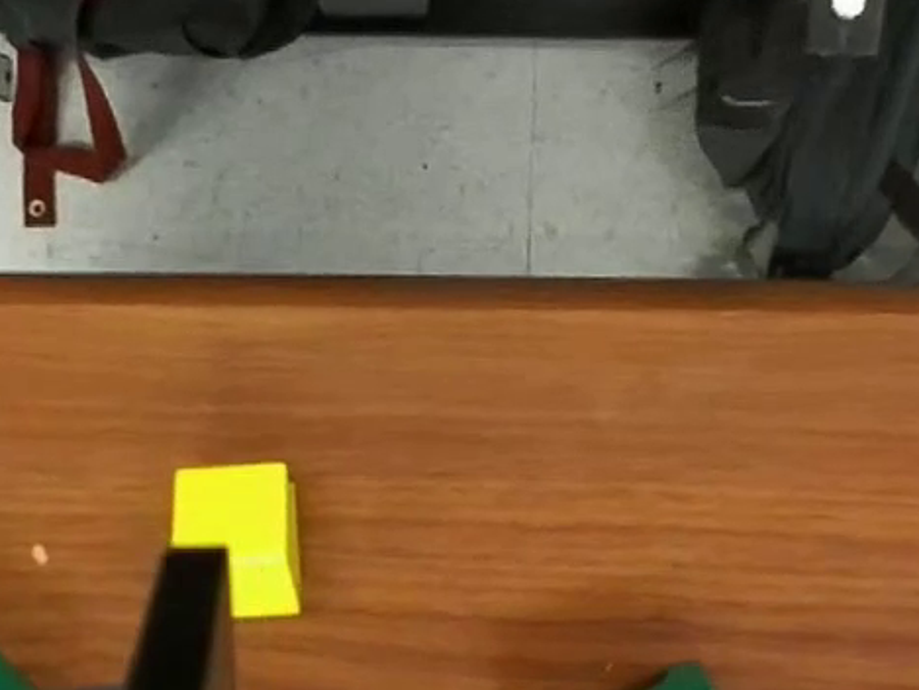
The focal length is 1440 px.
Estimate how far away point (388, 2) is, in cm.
99.3
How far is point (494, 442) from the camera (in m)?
0.404
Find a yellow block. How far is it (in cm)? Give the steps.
Pixel: (234, 516)
Edge pixels: (230, 467), (238, 618)
Span in the image = √((238 − 230)² + (618 − 467)²) = 151 px
Physical span ≈ 4.0 cm
Depth = focal length × physical span / span in the image = 1440 × 4.0 / 151 = 38.1 cm
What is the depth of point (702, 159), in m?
1.073
